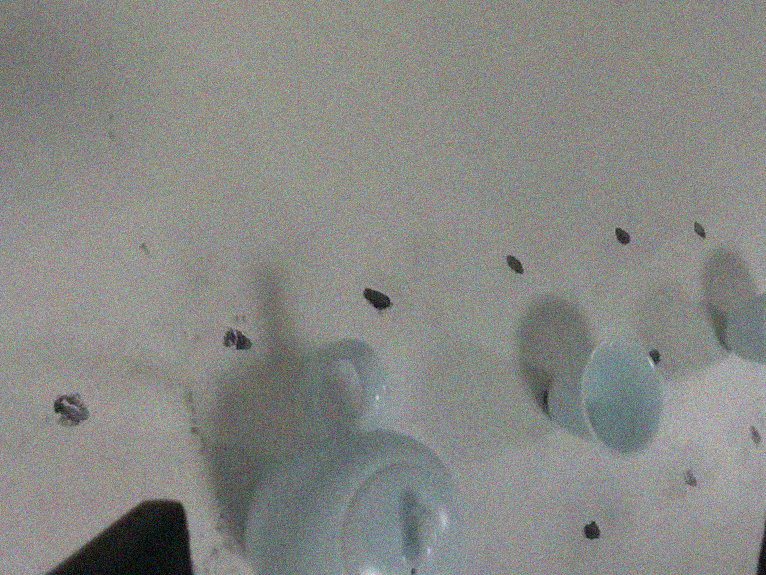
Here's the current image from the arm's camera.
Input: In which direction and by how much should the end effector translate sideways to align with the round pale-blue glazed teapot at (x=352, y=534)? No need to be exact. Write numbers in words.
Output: left four centimetres
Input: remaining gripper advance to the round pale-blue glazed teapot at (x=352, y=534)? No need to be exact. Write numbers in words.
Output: fourteen centimetres
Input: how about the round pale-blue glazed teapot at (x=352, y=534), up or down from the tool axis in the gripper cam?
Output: down
